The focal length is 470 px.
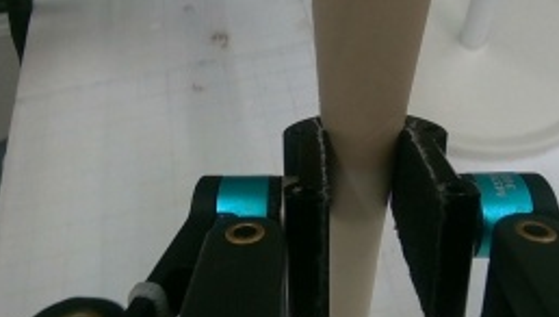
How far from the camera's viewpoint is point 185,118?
36.2 centimetres

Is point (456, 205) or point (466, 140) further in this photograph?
point (466, 140)

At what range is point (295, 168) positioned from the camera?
0.085 meters

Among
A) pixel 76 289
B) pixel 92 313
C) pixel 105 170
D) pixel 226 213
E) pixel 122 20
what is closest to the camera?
pixel 92 313

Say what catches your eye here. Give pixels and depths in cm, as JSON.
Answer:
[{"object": "slotted spoon", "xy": [369, 42], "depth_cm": 7.4}]

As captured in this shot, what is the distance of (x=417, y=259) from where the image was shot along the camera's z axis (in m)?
0.089

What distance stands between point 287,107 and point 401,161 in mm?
265

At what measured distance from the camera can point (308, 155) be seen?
8.7 cm

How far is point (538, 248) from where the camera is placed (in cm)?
6.2

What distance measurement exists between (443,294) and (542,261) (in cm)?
2.2

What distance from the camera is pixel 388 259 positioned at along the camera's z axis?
28.9 cm

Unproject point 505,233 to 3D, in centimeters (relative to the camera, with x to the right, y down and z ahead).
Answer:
(3.3, 1.1, 6.6)

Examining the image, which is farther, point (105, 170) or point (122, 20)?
point (122, 20)

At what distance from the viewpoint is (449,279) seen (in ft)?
0.252

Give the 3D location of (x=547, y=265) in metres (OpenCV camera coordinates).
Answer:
(0.035, 0.014, 0.059)

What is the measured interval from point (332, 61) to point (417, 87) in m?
0.282

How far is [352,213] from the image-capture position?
4.56 inches

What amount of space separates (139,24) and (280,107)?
0.161 metres
